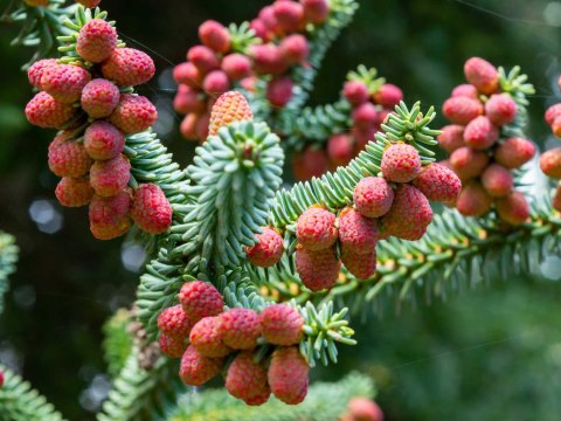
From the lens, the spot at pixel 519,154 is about 34.2 centimetres away.
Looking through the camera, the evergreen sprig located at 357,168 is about 27.4 centimetres away.
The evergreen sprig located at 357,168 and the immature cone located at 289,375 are 5.4 centimetres apart.
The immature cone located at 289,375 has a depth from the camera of 24.4 centimetres.
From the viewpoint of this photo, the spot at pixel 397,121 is 26.6 centimetres away.
